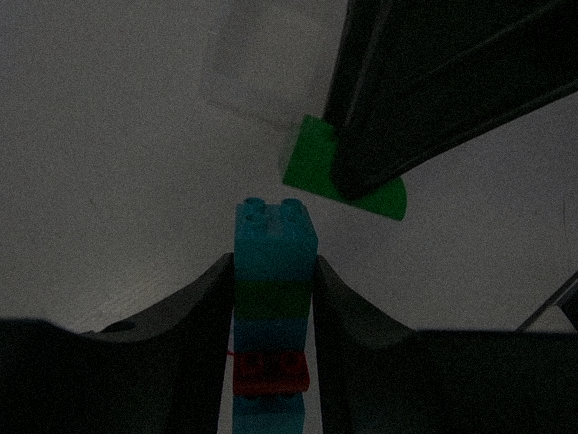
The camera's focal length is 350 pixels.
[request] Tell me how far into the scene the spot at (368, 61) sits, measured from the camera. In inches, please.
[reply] 4.2in.
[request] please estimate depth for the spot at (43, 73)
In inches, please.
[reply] 14.9in.
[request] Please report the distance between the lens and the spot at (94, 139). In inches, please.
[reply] 14.7in.
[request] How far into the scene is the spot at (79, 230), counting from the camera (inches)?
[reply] 13.8in.
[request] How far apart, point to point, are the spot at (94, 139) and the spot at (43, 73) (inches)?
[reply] 3.7in.
